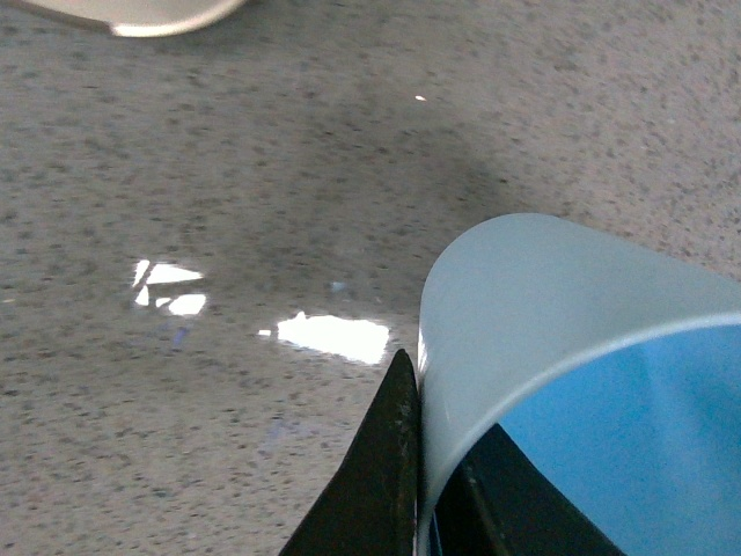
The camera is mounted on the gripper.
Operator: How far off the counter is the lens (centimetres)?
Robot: 16.4cm
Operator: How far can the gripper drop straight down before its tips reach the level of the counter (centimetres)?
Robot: 7.3cm
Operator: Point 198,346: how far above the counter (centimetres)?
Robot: 0.0cm
